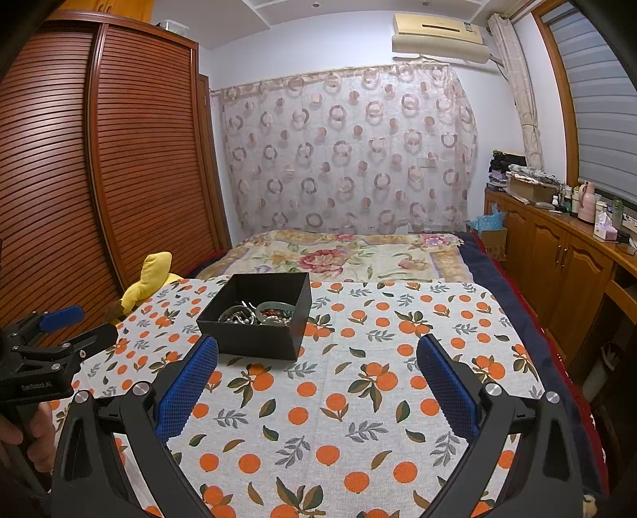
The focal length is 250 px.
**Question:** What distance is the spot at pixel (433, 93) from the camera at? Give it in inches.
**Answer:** 59.8in

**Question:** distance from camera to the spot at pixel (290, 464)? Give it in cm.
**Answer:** 16.7cm

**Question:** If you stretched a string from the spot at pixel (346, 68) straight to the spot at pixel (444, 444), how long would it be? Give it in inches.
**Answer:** 93.7in

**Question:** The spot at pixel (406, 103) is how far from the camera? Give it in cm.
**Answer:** 163.0cm

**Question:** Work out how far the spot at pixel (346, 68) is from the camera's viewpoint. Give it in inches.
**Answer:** 62.7in

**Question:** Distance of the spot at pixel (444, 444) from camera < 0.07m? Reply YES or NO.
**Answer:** NO

